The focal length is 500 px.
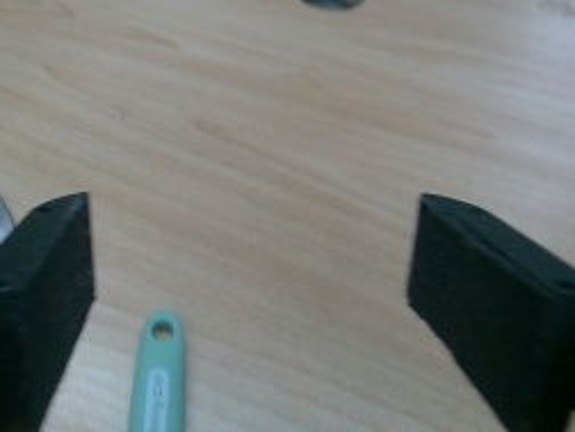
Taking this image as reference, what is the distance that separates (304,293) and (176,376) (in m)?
0.060

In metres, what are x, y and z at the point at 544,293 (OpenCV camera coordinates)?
(0.034, 0.010, 0.074)

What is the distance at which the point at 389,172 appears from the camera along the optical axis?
0.245 meters

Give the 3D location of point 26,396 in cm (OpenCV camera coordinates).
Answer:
(-3.6, 2.5, 6.5)

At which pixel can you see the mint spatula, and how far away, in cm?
(156, 394), 15.8 cm

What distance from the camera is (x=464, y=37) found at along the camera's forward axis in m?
0.324

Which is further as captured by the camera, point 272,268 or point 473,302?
point 272,268

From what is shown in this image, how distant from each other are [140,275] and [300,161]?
0.094 meters

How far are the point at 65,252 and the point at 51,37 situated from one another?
0.235m

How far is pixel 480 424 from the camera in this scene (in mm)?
183

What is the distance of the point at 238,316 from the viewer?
0.619 ft

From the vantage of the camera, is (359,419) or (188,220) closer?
(359,419)

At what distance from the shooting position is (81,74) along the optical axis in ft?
0.821

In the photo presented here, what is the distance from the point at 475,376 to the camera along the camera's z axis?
89mm

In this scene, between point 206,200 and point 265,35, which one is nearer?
point 206,200

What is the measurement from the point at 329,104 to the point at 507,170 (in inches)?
3.61

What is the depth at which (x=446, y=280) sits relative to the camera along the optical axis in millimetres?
95

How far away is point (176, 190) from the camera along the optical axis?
0.217 meters
